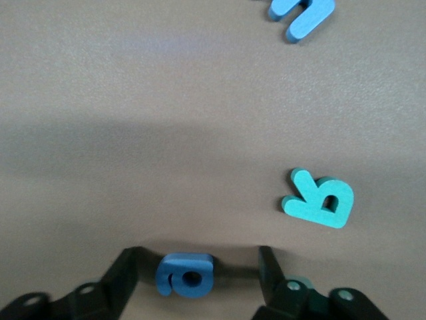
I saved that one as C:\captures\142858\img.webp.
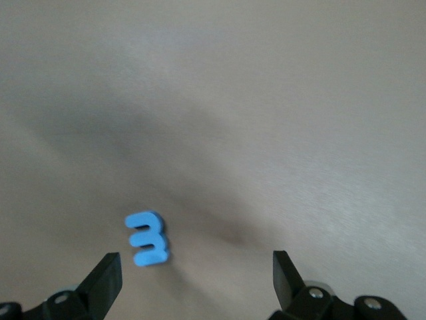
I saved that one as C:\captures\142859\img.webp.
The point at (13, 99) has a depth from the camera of 19.7 cm.
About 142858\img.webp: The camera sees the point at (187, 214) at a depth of 14.7 cm.
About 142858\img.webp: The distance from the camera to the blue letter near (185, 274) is 15.1 cm.
